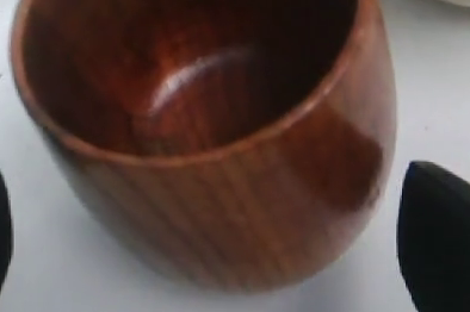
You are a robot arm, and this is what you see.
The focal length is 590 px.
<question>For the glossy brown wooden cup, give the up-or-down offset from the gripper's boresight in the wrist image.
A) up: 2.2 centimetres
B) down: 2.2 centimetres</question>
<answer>A)</answer>
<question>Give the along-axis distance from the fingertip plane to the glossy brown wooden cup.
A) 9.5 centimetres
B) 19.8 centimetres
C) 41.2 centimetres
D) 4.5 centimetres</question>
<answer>D)</answer>
